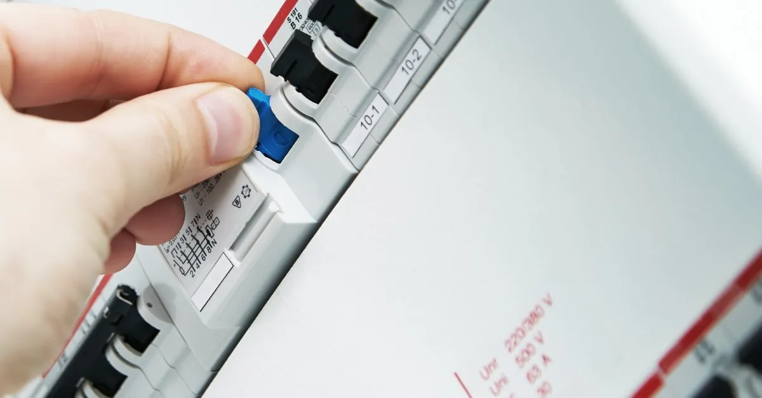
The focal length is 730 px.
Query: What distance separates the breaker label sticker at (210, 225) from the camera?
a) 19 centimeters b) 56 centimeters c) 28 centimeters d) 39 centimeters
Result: a
